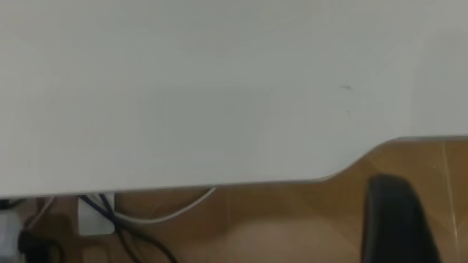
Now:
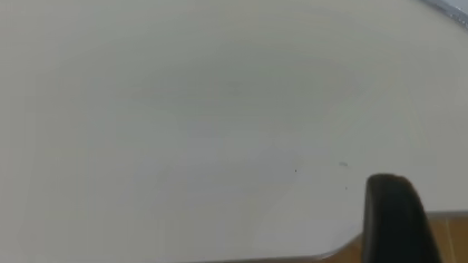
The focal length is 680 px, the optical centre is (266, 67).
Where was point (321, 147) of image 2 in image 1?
[324, 70]
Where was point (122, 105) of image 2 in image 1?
[116, 23]
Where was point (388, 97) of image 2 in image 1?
[395, 17]
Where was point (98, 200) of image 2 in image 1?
[95, 122]
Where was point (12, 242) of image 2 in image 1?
[8, 164]
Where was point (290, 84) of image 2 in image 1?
[293, 2]
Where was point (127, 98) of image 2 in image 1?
[122, 16]
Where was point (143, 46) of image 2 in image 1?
out of view
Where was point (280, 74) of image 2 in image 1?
out of view
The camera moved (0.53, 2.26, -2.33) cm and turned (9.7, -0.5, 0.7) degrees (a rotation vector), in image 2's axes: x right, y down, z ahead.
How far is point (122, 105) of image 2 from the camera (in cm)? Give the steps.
Match in image 1: (116, 23)
Lens distortion: small
With the camera's turn undone = (116, 23) rotated by (-9.7, 0.5, -0.7) degrees = (122, 140)
Parallax in y = 140 − 105 = 35 px
Pixels from centre = 140 − 67 = 73 px
Depth = (focal length × move down − pixels from centre × move ahead) / parallax = (680 × 2.26 − 73 × (-2.33)) / 35 = (1536.8 − (-170.09)) / 35 = 1706.89 / 35 = 48.8 cm
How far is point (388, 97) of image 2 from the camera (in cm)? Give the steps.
Match in image 1: (395, 17)
Lens distortion: small
With the camera's turn undone = (395, 17) rotated by (-9.7, 0.5, -0.7) degrees = (401, 131)
Parallax in y = 131 − 97 = 34 px
Pixels from centre = 131 − 67 = 64 px
Depth = (focal length × move down − pixels from centre × move ahead) / parallax = (680 × 2.26 − 64 × (-2.33)) / 34 = (1536.8 − (-149.12)) / 34 = 1685.92 / 34 = 49.6 cm
